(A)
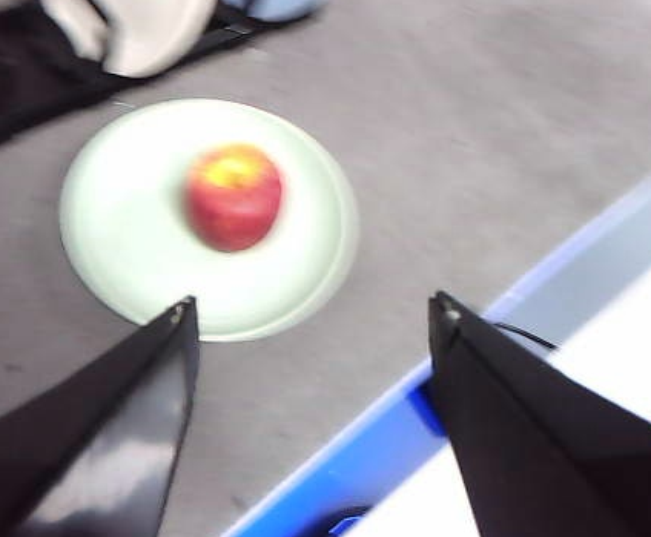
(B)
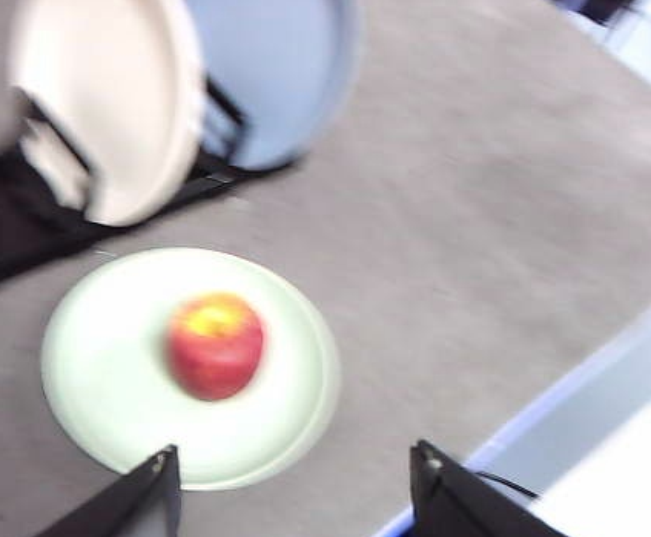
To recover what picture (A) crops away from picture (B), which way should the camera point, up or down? Up.
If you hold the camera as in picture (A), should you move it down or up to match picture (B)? Up.
